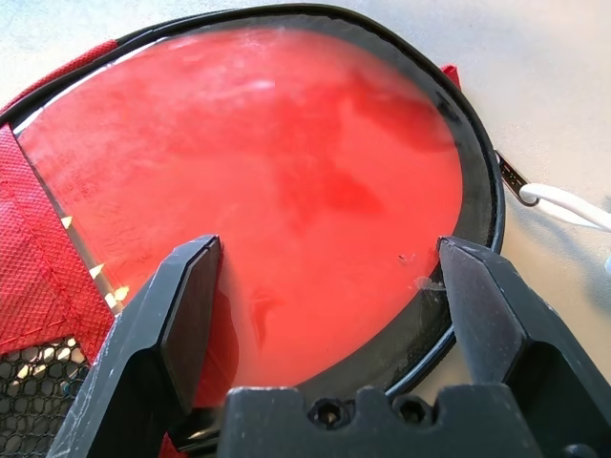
Estimate how far from the lens point (373, 106) is. A rough figure will do.
Answer:
153 millimeters.
Tell me the distance from the camera to the paddle at (286, 200). A rough figure will do.
Answer:
131 millimeters.
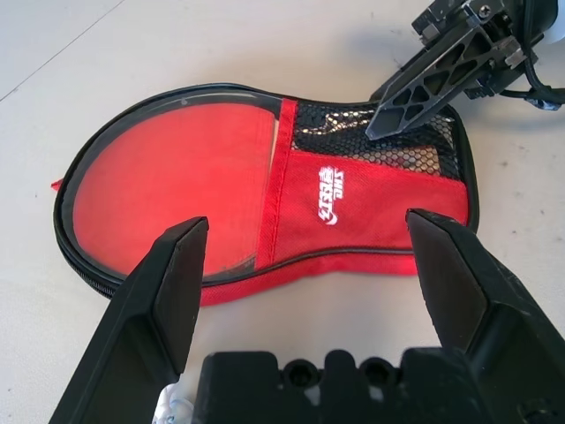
Estimate how far from the lens point (309, 333) is. A rough figure will do.
Answer:
190 millimeters.
Tell me the distance from the camera to point (521, 107). A rough figure will do.
Answer:
264 millimeters.
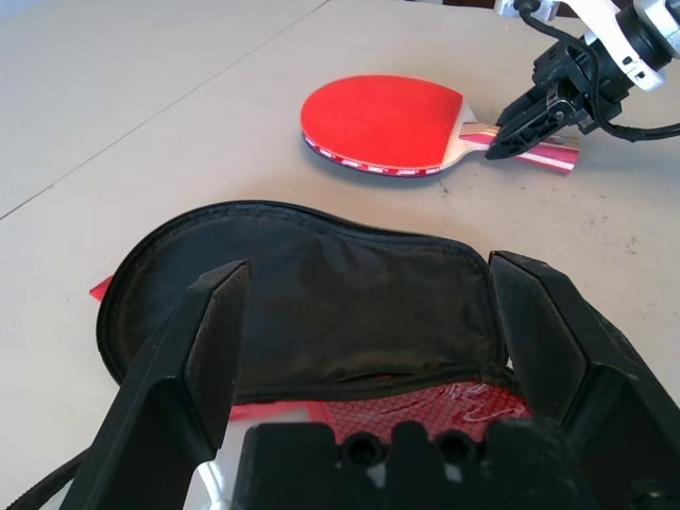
Estimate how far from the lens the ping-pong paddle at (384, 123) is. A rough figure will do.
Answer:
416 millimeters.
Tell me the distance from the camera to point (333, 167). A rough figure will do.
Answer:
403 millimeters.
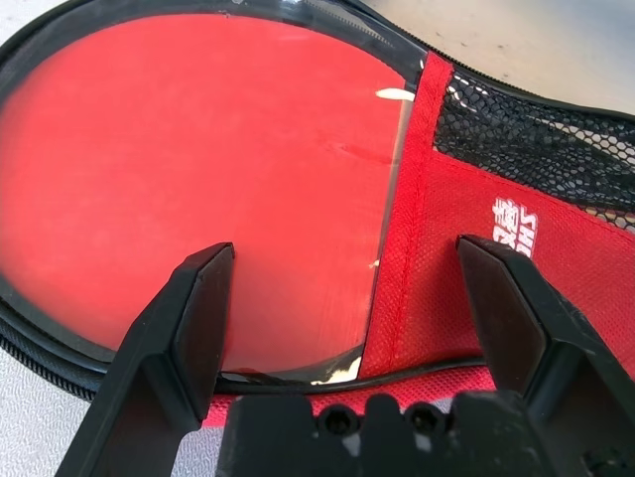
Estimate how far from the lens the paddle at (190, 169) is. A rough figure will do.
Answer:
140 millimeters.
Tell me the distance from the camera to point (344, 225). A rough figure will do.
Answer:
131 millimeters.
